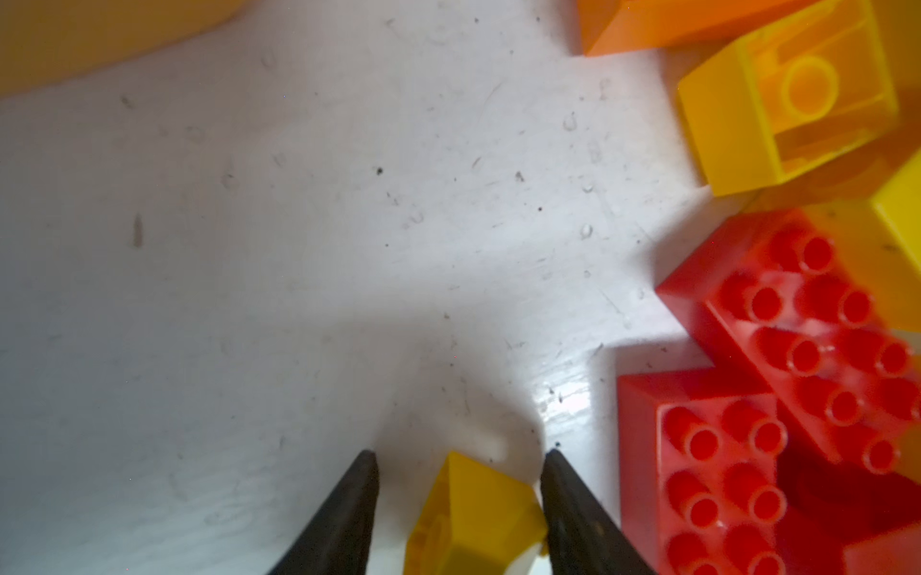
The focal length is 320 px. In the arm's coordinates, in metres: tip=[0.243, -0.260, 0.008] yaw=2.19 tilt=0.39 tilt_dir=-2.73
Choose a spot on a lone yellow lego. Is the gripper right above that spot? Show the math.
Lone yellow lego: at (478, 507)
Spot straight below the gripper: (458, 463)
Error right in the image ≈ 0.004 m
Error up in the image ≈ -0.004 m
Image right, in the arm's axes = (cos(yaw), sin(yaw)) = (cos(2.19), sin(2.19)) = (-0.580, 0.814)
Image up, in the arm's axes = (-sin(yaw), cos(yaw)) = (-0.814, -0.580)
Move = error right * image right + error up * image up = 0.004 * (-0.580, 0.814) + (-0.004) * (-0.814, -0.580) = (0.001, 0.006) m
Target = tip + move = (0.243, -0.260) + (0.001, 0.006) = (0.244, -0.254) m
Distance to move = sqrt(0.001^2 + 0.006^2) = 0.006 m
Lined up (within 0.02 m)? 0.006 < 0.02, so yes
